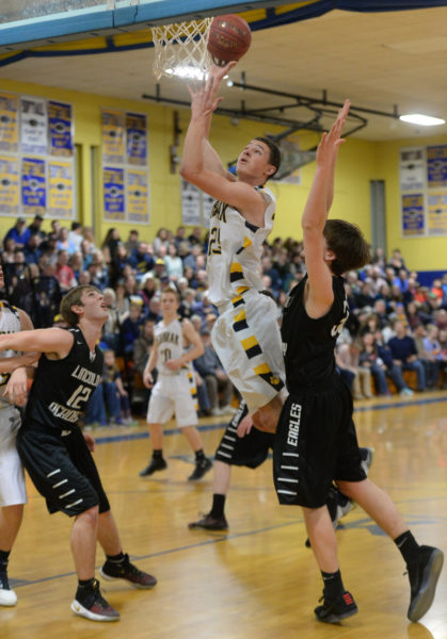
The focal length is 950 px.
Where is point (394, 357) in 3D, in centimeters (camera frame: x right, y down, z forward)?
(323, 72, 1808)

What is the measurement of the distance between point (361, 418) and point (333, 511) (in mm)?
8207

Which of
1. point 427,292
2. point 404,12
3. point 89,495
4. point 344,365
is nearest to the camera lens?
point 89,495

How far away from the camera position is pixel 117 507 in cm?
728

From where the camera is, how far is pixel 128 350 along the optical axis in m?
13.8

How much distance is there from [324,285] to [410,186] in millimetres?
21324

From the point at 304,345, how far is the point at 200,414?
9.65 metres

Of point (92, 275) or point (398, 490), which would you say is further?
point (92, 275)

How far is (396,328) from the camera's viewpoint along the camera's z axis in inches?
716

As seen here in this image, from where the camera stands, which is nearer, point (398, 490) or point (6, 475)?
point (6, 475)

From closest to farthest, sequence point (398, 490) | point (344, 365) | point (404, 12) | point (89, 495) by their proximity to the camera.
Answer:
point (89, 495)
point (398, 490)
point (404, 12)
point (344, 365)

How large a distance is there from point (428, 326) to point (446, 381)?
4.05 feet

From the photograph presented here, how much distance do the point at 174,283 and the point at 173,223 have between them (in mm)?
4489

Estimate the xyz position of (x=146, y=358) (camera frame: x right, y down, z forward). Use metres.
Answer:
(-1.08, 0.55, 13.44)

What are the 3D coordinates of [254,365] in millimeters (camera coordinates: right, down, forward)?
(151, 226, 4648)

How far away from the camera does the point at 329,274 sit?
4309 mm

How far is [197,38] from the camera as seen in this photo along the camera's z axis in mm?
6520

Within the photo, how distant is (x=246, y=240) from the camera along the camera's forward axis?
4723 millimetres

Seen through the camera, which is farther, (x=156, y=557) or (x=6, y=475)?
(x=156, y=557)

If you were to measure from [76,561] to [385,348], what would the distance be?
13814 mm

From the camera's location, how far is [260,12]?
1105cm

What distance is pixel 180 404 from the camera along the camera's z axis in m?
8.83

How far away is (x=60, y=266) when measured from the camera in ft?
47.1
